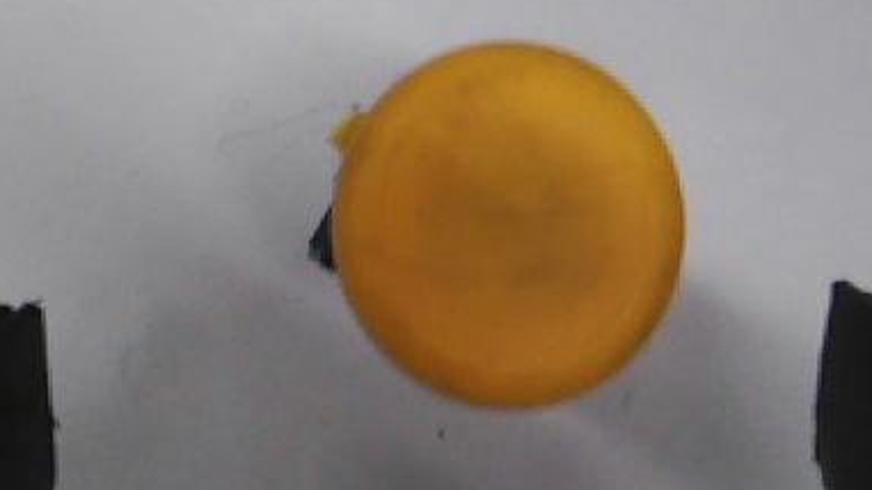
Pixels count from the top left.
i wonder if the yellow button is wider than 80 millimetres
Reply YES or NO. NO
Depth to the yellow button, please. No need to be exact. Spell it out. one hundred twenty millimetres
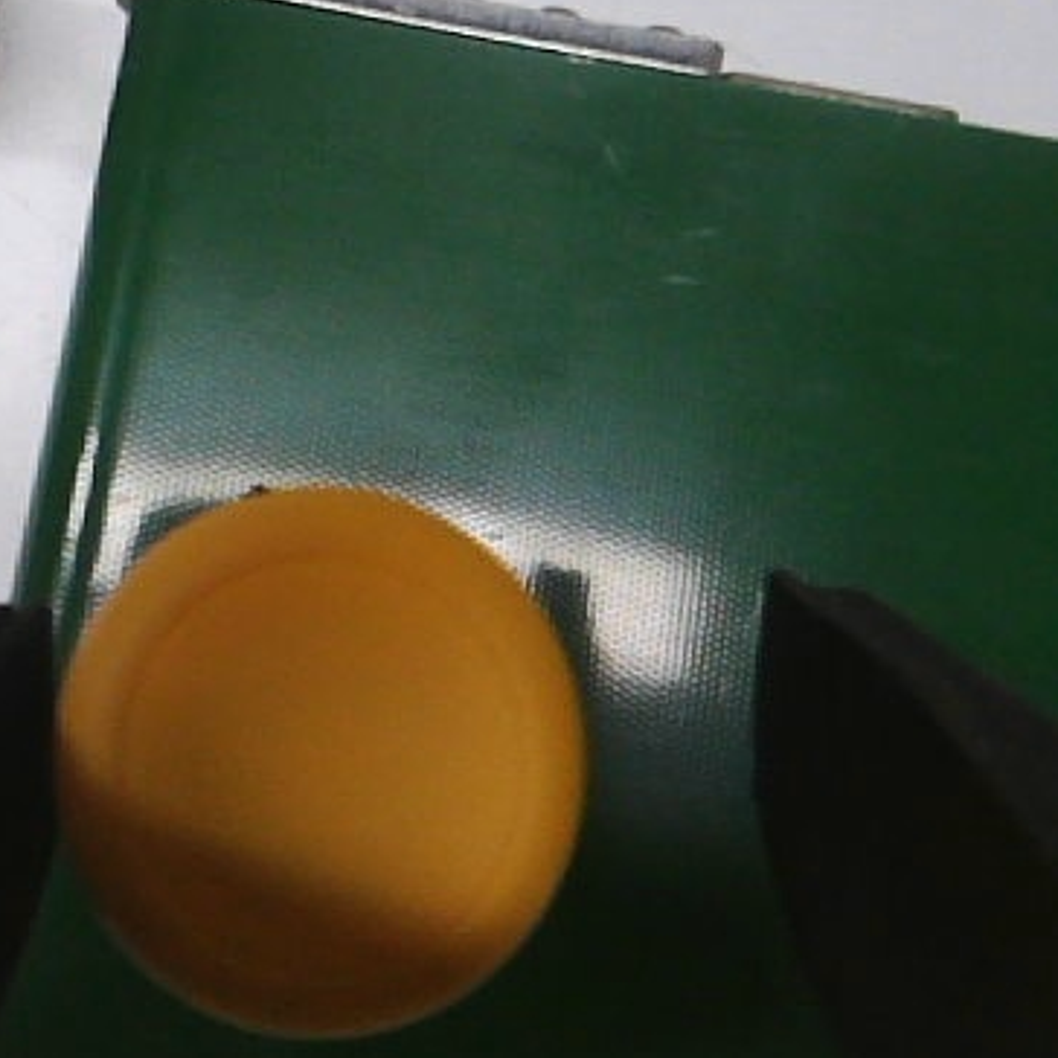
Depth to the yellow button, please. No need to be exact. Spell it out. one hundred fifteen millimetres
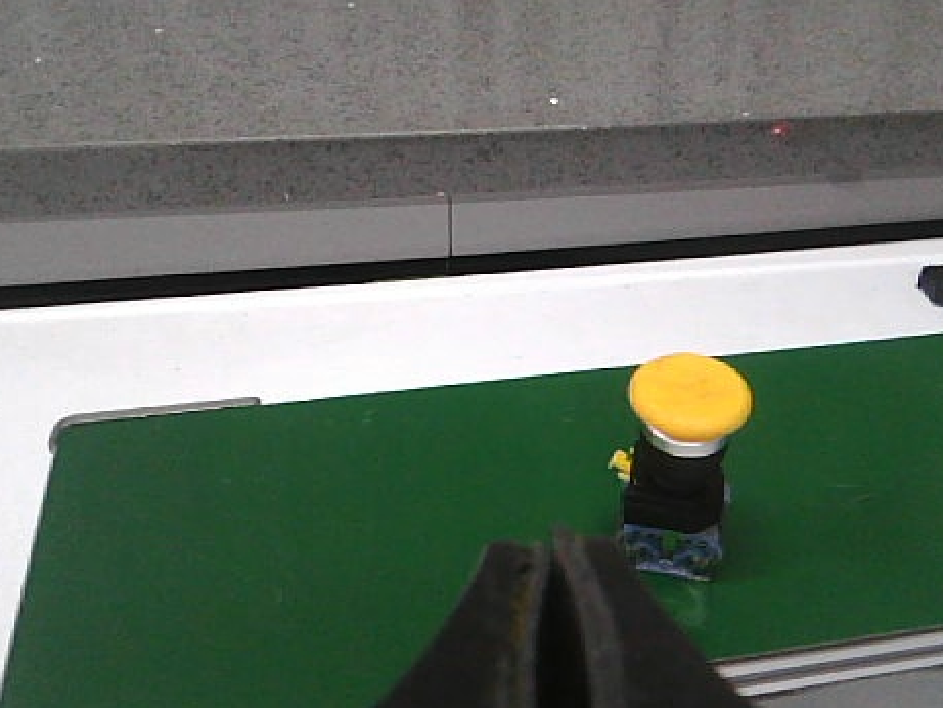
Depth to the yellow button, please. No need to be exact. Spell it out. three hundred thirteen millimetres
